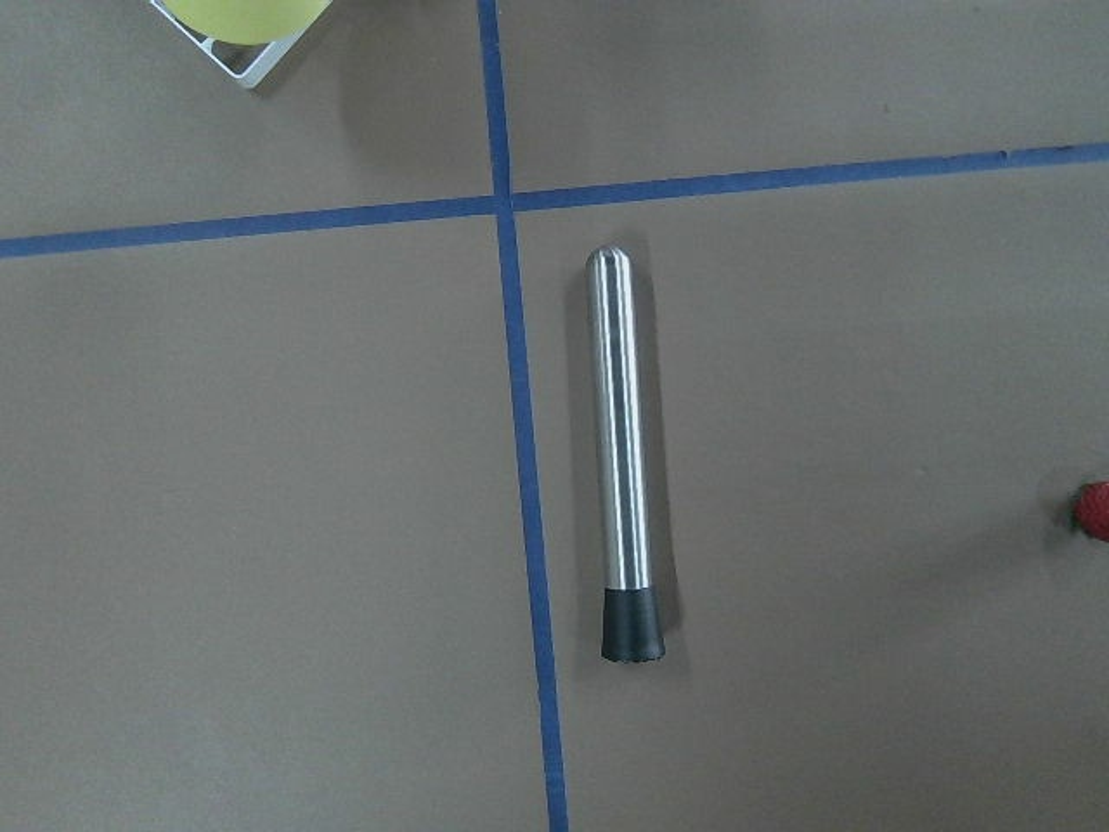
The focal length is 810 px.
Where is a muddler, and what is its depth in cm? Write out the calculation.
Pixel: (624, 468)
Opposite edges: (616, 246), (633, 660)
Size in the image = sqrt((633 - 616)**2 + (660 - 246)**2) = 414 px
True size ~ 20.6 cm
Distance from the camera = focal length * true size / size in the image = 810 * 20.6 / 414 = 40.3 cm
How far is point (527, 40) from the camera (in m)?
0.423
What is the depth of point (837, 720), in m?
0.420
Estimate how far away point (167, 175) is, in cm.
42.2
